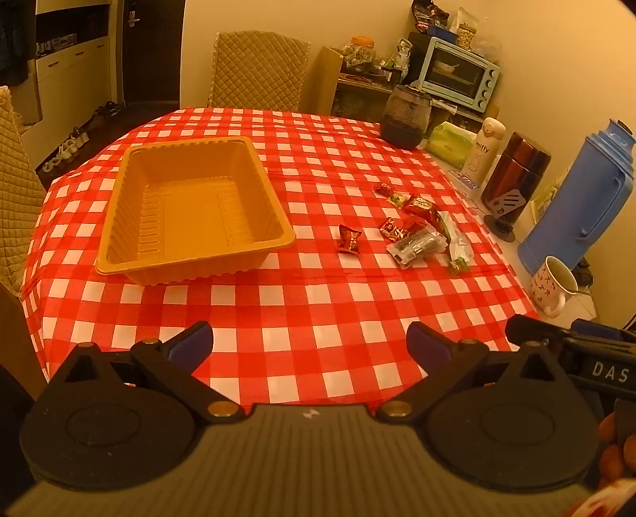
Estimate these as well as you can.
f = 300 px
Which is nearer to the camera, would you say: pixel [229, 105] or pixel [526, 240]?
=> pixel [526, 240]
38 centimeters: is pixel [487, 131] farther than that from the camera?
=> yes
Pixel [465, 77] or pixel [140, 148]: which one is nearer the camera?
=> pixel [140, 148]
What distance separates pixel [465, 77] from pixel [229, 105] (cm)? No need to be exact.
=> 122
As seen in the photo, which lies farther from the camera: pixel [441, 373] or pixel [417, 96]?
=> pixel [417, 96]
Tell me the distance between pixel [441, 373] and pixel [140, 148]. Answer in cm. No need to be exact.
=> 51
